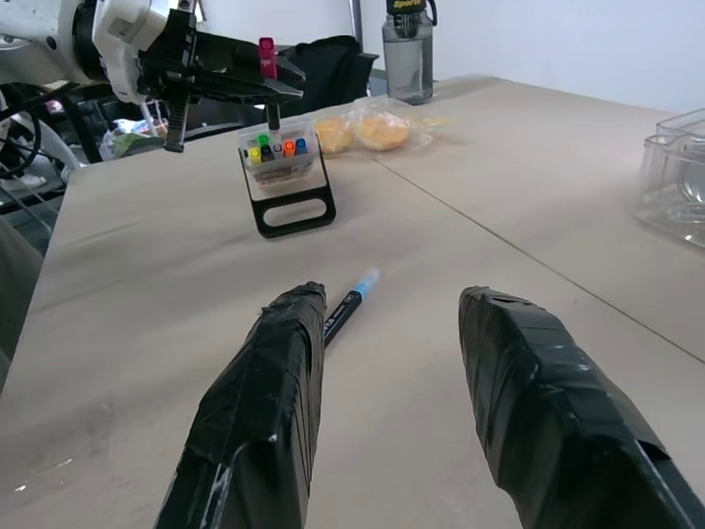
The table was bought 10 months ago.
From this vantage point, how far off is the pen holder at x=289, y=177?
~40.2 cm
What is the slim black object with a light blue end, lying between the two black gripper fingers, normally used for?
Writing or drawing
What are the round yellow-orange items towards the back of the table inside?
Clear plastic packaging
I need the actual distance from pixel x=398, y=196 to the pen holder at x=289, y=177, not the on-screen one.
~11.4 cm
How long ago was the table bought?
10 months ago
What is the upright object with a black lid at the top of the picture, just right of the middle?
It is a clear water bottle.
